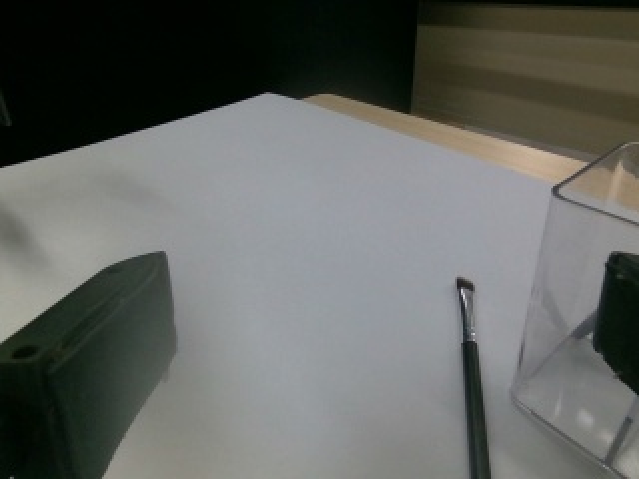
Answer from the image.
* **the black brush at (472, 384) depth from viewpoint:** 7.3 in
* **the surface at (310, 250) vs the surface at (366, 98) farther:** the surface at (366, 98)
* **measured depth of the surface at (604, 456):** 6.0 in
